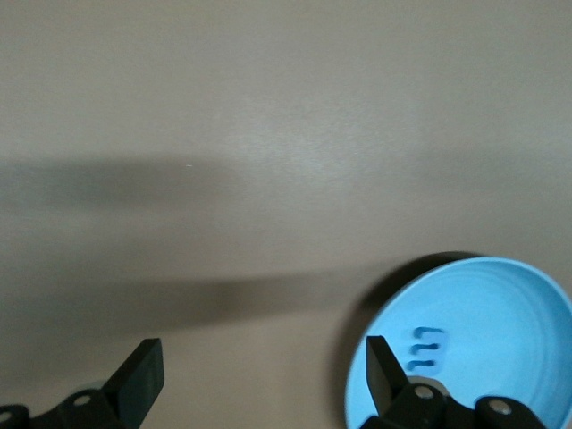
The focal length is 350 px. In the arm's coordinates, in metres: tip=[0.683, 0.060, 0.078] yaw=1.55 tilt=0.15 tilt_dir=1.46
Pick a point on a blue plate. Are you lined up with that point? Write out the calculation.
Blue plate: pixel (500, 313)
Spot straight below the gripper: (254, 287)
Offset right in the image: about 0.195 m
Offset up in the image: about -0.034 m
Image right, in the arm's axes = (cos(yaw), sin(yaw)) = (cos(1.55), sin(1.55)) = (0.021, 1.000)
Image up, in the arm's axes = (-sin(yaw), cos(yaw)) = (-1.000, 0.021)
Move = offset right * image right + offset up * image up = 0.195 * (0.021, 1.000) + (-0.034) * (-1.000, 0.021) = (0.038, 0.194) m
Target = tip + move = (0.683, 0.060) + (0.038, 0.194) = (0.721, 0.254) m
Length of the move = sqrt(0.038^2 + 0.194^2) = 0.198 m
Lined up (within 0.02 m)? 0.198 >= 0.02, so no
